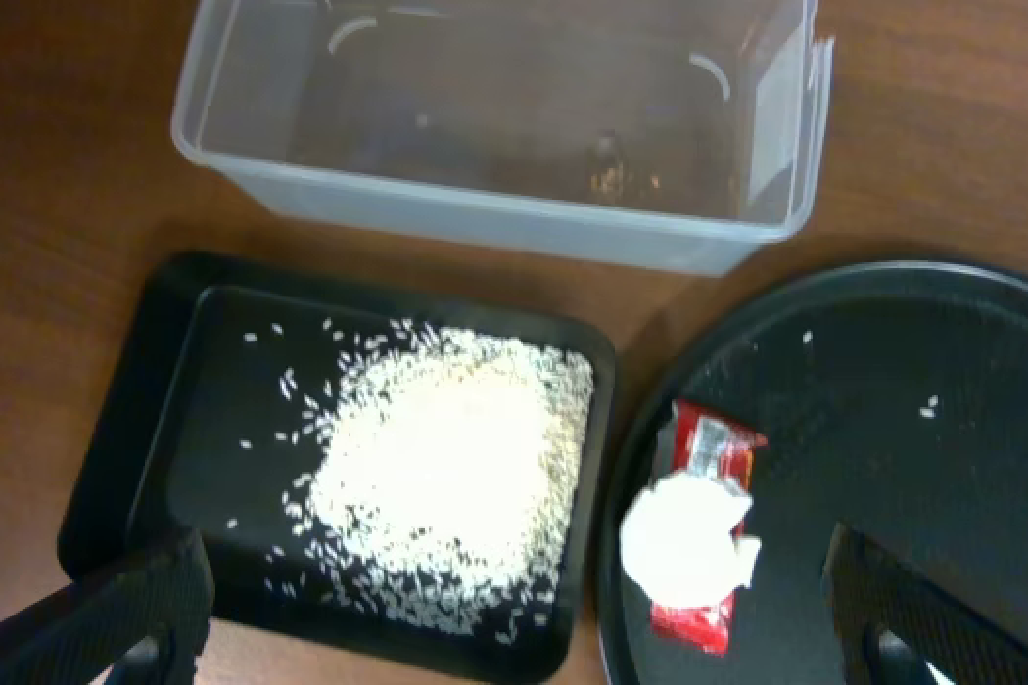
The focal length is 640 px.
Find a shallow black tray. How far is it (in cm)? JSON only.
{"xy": [171, 476], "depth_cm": 37.2}
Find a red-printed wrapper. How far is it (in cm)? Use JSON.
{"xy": [709, 443], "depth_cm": 33.0}
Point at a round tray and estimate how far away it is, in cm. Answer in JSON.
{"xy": [993, 488], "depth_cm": 35.5}
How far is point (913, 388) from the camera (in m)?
0.369
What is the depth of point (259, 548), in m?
0.361
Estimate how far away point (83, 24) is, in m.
0.451
